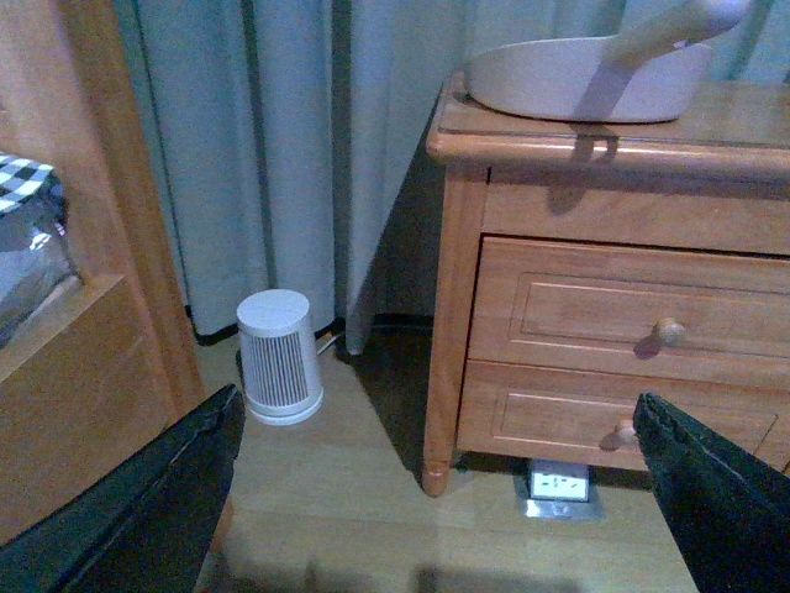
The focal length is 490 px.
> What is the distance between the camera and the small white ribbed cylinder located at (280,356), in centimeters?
75.5 cm
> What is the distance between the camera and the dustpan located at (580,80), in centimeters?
40.0 cm
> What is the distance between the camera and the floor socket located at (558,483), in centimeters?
66.6 cm
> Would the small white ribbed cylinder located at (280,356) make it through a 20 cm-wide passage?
yes
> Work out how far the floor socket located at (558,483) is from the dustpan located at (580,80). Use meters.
0.508 m
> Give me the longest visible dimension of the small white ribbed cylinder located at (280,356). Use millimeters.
221 mm
